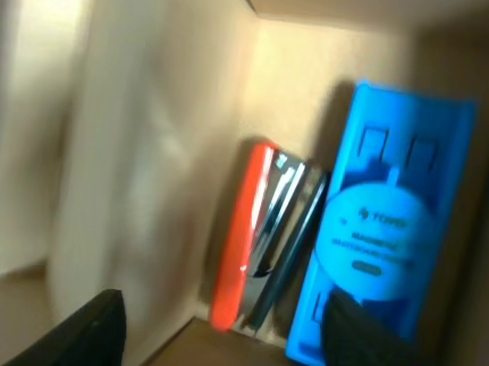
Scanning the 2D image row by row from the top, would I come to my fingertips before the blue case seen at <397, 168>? No.
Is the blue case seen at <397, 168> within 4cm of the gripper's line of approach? No
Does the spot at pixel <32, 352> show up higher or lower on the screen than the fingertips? Lower.
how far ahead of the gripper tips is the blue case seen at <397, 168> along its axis 82mm.
